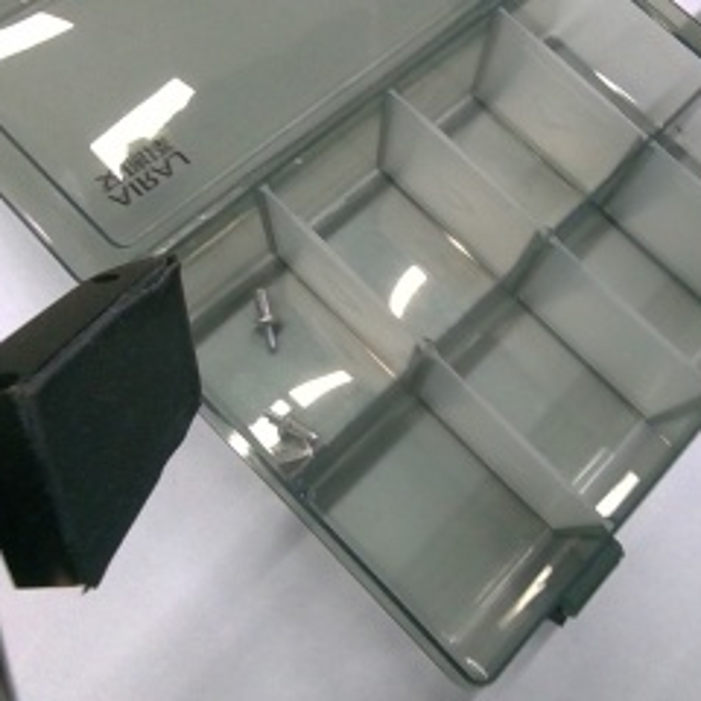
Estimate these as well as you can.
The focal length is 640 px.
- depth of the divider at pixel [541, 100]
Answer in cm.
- 21.3 centimeters
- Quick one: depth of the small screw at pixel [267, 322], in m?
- 0.199 meters
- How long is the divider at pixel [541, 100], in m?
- 0.060 meters
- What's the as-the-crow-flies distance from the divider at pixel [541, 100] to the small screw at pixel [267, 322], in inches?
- 4.6 inches
